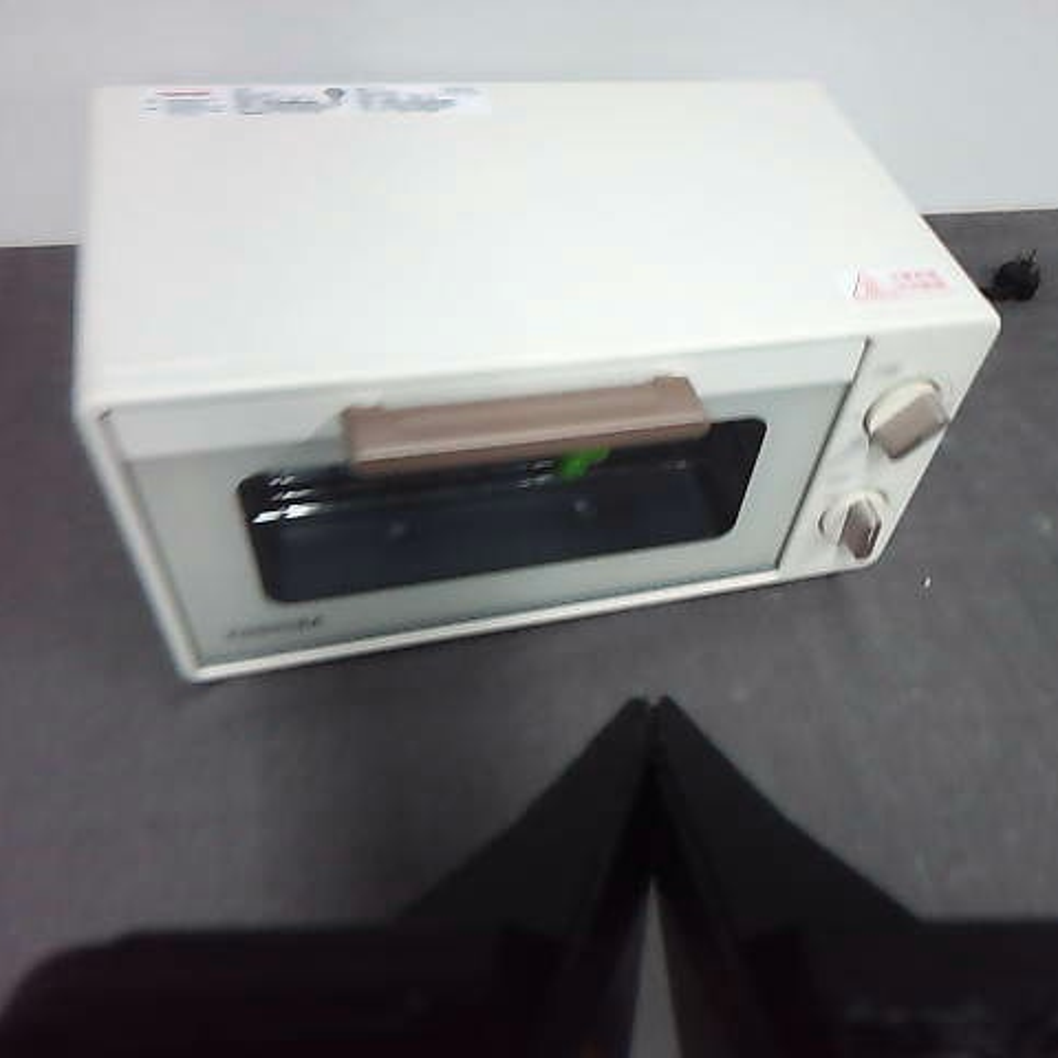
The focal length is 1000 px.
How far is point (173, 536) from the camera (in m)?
0.39
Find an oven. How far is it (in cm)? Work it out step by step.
Position in the image: (481, 221)
Edge pixels: (73, 386), (975, 376)
Apparent span = sqrt((975 - 73)^2 + (386 - 376)^2) = 902 px
Actual span: about 35.4 cm
Depth = focal length * actual span / apparent span = 1000 * 35.4 / 902 = 39.2 cm
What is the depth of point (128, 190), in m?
0.39
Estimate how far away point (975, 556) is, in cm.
61.8
